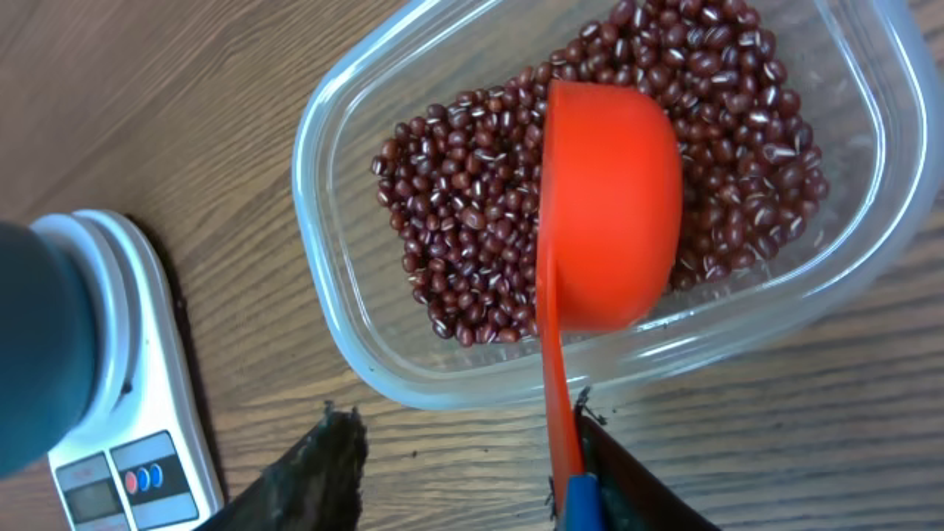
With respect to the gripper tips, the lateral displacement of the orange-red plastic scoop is 34 mm to the right.
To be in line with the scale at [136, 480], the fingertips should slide 209 mm to the left.
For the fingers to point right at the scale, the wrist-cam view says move down.
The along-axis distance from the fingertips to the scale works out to 141 mm.
